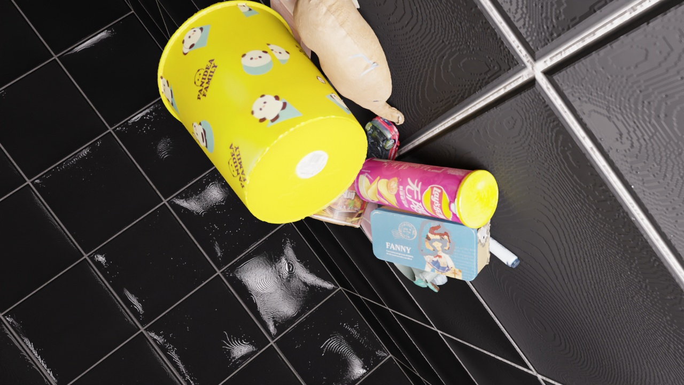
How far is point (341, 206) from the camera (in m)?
0.92
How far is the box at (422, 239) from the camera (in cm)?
72.3
